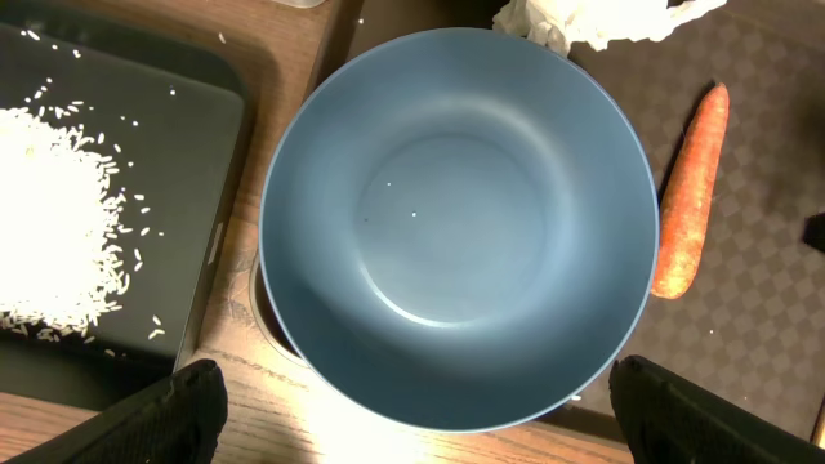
Operator: What is the separation between the fingertips and the white tissue at (557, 23), in m? Digits only.
Robot: 0.22
Operator: My camera shows the black tray at (184, 143); should I move up or down in this frame to point straight at it?
Robot: up
Operator: How deep is the black tray at (184, 143) relative to the fingertips, in the gripper's pointing direction, in m? Digits only.
Robot: 0.16
Operator: Tell the distance of the fingers tips to the large dark-blue bowl at (459, 217). (in m) Digits only.
Robot: 0.17
Operator: How much more must the gripper move forward for its fingers to be level with the carrot at (689, 193), in m? Digits only.
Robot: 0.16
